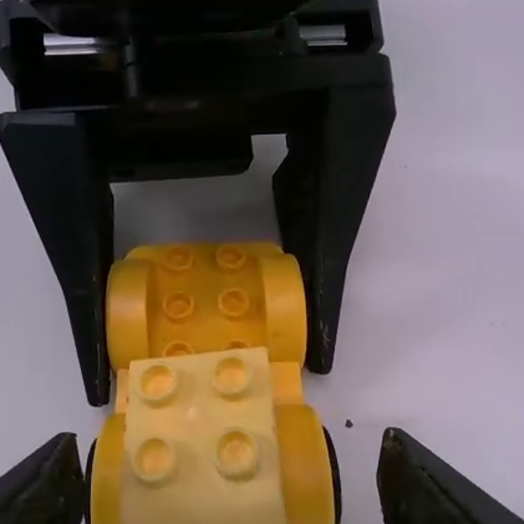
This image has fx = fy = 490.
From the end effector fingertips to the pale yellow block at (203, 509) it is 0.5 inches.
